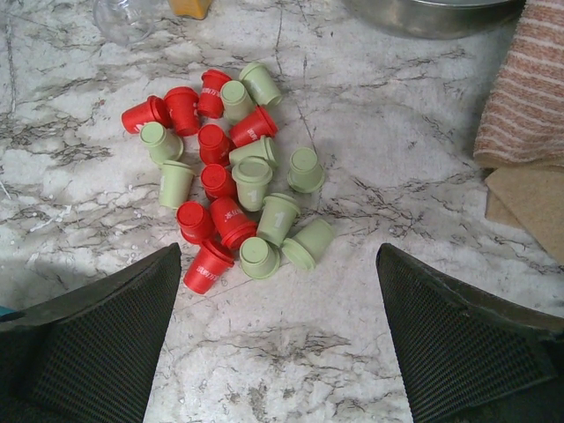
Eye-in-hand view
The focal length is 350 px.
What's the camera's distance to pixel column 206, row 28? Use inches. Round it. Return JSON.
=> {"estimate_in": 16}
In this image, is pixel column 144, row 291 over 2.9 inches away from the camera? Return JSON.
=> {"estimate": true}
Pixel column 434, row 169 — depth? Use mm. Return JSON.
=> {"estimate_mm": 344}
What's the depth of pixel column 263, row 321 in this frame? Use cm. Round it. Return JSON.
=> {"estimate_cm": 31}
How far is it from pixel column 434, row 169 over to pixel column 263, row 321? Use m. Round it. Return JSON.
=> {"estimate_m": 0.22}
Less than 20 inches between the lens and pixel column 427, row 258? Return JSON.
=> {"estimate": true}
